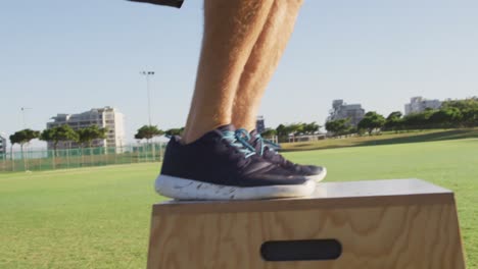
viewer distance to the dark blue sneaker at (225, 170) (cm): 168
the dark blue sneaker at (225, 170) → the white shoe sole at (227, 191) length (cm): 5
